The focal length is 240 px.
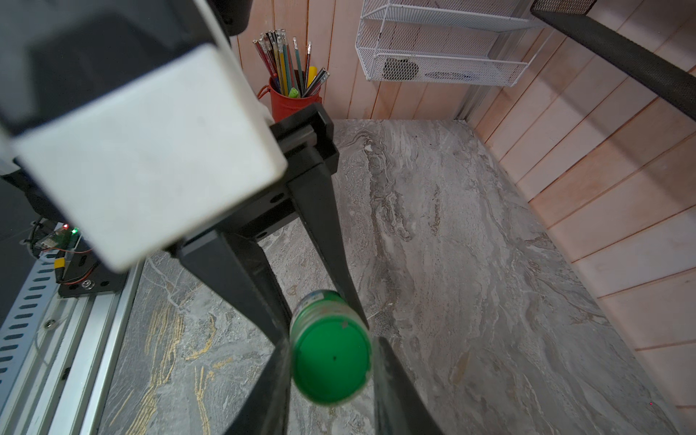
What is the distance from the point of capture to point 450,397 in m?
0.304

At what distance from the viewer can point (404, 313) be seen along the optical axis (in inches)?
14.05

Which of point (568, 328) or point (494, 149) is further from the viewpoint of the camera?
point (494, 149)

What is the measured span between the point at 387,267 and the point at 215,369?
0.267 meters

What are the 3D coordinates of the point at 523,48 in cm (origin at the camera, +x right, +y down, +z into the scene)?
(41.0, -33.5, 52.2)

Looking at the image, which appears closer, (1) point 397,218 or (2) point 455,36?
(1) point 397,218

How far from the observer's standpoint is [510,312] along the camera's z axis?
37.5cm

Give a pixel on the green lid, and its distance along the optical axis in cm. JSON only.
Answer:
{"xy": [331, 361], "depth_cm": 8.9}

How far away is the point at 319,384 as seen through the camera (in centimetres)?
8.8

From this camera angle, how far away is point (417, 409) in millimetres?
61

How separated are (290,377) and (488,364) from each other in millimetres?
358

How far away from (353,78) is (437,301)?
19.58 inches

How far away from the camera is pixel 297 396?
28.6cm

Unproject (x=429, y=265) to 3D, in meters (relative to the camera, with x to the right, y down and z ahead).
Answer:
(0.159, 0.079, 0.405)

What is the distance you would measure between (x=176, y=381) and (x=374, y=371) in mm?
304

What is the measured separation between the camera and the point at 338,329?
3.61 inches

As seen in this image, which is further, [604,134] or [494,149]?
[494,149]

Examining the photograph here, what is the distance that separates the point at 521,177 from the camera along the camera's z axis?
555mm
